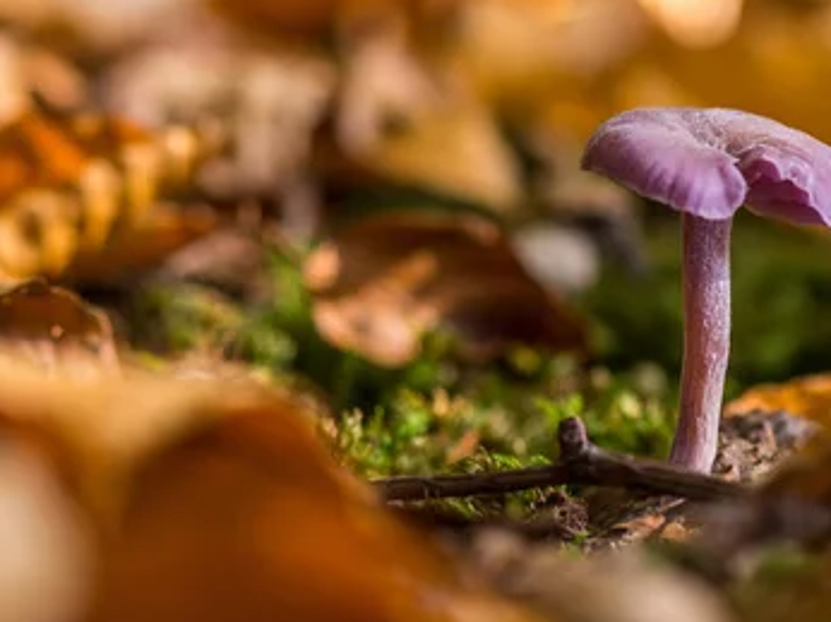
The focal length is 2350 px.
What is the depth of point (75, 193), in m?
0.431
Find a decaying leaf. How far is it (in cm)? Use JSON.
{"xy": [44, 195], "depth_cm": 42.8}
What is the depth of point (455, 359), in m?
0.462
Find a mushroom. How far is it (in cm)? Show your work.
Location: (709, 205)
Edges: (700, 469), (728, 114)
Size in pixels = sqrt((728 - 700)^2 + (469 - 114)^2) = 356 px
Actual size ≈ 5.2 cm
Depth = focal length * actual size / size in pixels = 2350 * 5.2 / 356 = 34.3 cm
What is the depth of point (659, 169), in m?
0.333
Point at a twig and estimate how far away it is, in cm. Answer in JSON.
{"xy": [618, 469], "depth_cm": 32.9}
